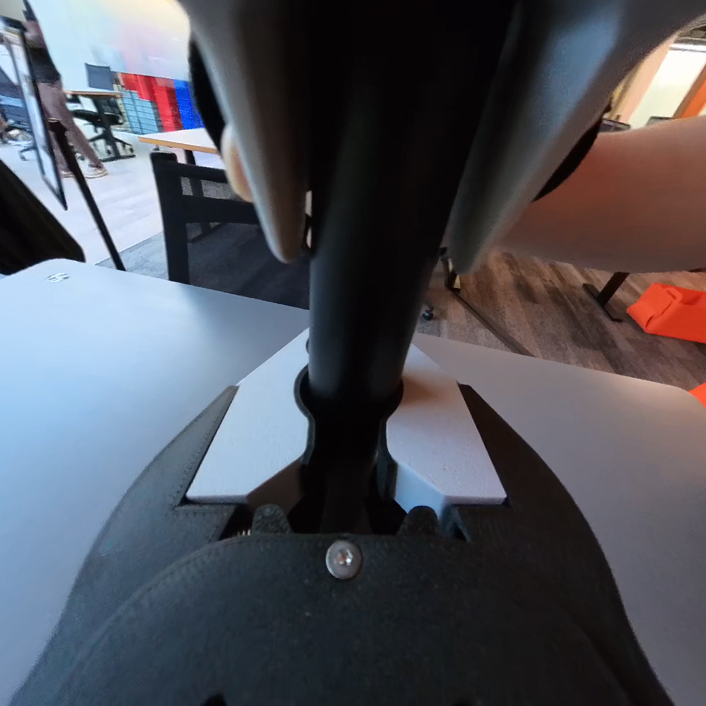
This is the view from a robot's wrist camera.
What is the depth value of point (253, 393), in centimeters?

9.2 cm.

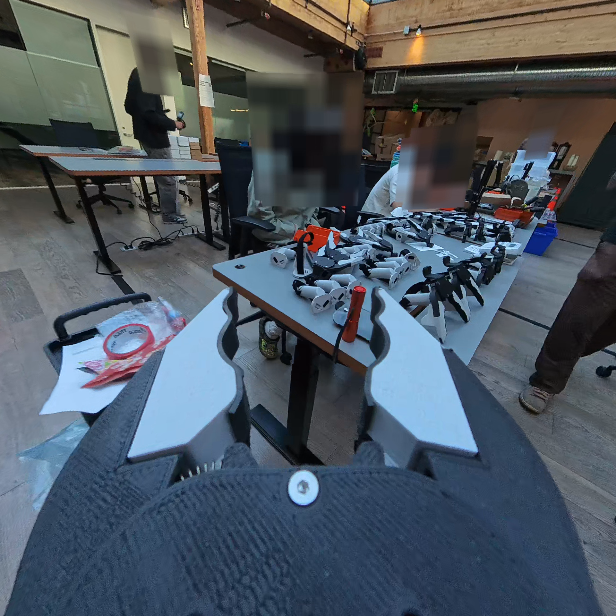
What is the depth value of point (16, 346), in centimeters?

147.1 cm.

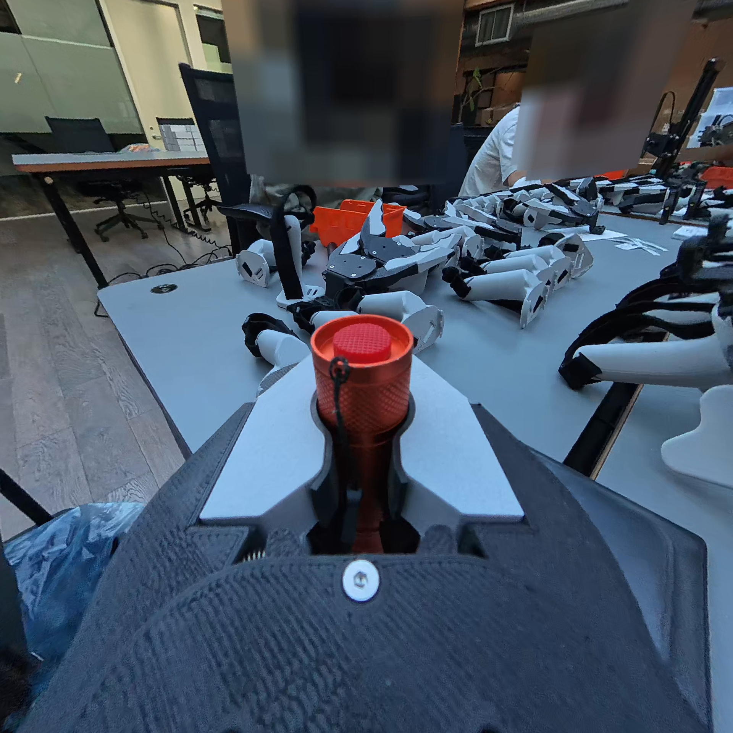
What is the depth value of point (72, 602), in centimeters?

40.1 cm.

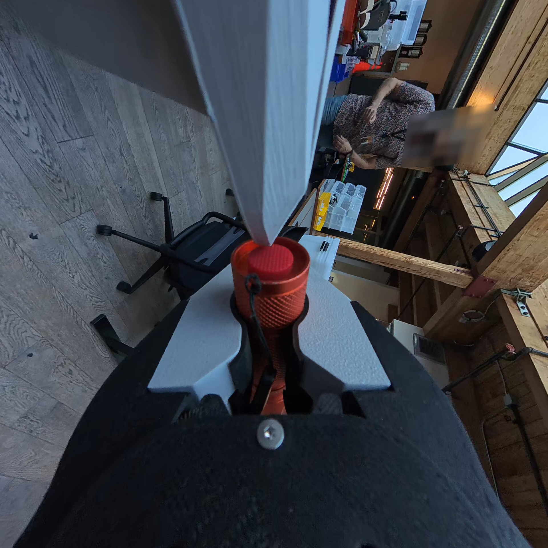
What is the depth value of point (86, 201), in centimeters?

111.9 cm.

